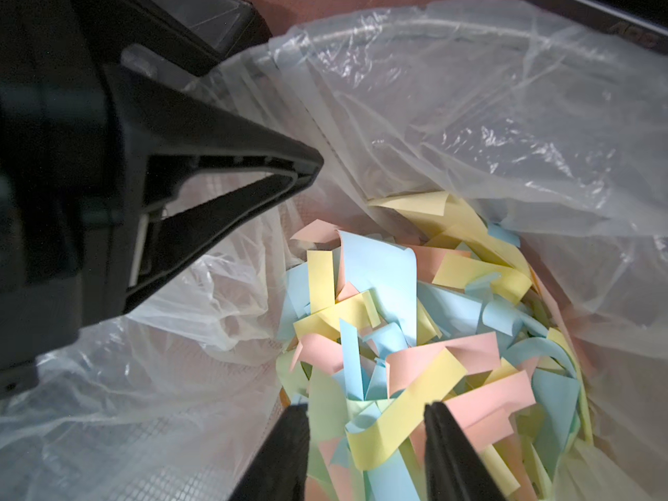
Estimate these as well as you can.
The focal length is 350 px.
The spot at pixel (633, 75) appears at a camera distance of 72 millimeters.
The camera is separated from the spot at pixel (2, 440) by 123 millimeters.
In this photo, of the spot at pixel (30, 295) and the spot at pixel (525, 145), the one closer to the camera is the spot at pixel (30, 295).
The Euclidean distance from the spot at pixel (525, 145) to the spot at pixel (144, 141) measures 104 millimeters.
